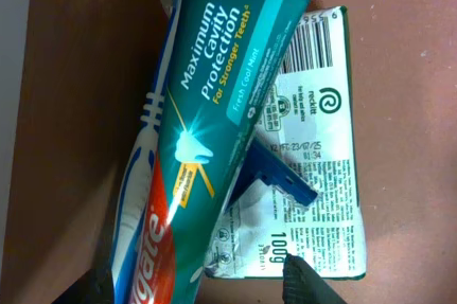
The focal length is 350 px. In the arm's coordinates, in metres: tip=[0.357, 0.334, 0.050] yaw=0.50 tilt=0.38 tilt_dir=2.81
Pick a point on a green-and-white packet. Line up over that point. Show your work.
Green-and-white packet: pixel (268, 228)
Spot straight below the gripper: (186, 276)
Offset right in the image ≈ 0.021 m
Offset up in the image ≈ 0.008 m
Image right, in the arm's axes = (cos(yaw), sin(yaw)) = (cos(0.50), sin(0.50)) = (0.878, 0.479)
Image up, in the arm's axes = (-sin(yaw), cos(yaw)) = (-0.479, 0.878)
Move = offset right × image right + offset up × image up = 0.021 × (0.878, 0.479) + 0.008 × (-0.479, 0.878) = (0.015, 0.017) m
Target = tip + move = (0.357, 0.334) + (0.015, 0.017) = (0.372, 0.351) m
Length of the move = √(0.015² + 0.017²) = 0.023 m
Lined up before moving (within 0.02 m)? 0.023 ≥ 0.02, so no
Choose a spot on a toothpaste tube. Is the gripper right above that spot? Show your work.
Toothpaste tube: pixel (245, 0)
Spot straight below the gripper: (186, 276)
Offset right in the image ≈ 0.015 m
Offset up in the image ≈ 0.071 m
Image right, in the arm's axes = (cos(yaw), sin(yaw)) = (cos(0.50), sin(0.50)) = (0.878, 0.479)
Image up, in the arm's axes = (-sin(yaw), cos(yaw)) = (-0.479, 0.878)
Move = offset right × image right + offset up × image up = 0.015 × (0.878, 0.479) + 0.071 × (-0.479, 0.878) = (-0.021, 0.070) m
Target = tip + move = (0.357, 0.334) + (-0.021, 0.070) = (0.336, 0.404) m
Length of the move = √((-0.021)² + 0.070²) = 0.073 m
Lined up (within 0.02 m)? 0.073 ≥ 0.02, so no
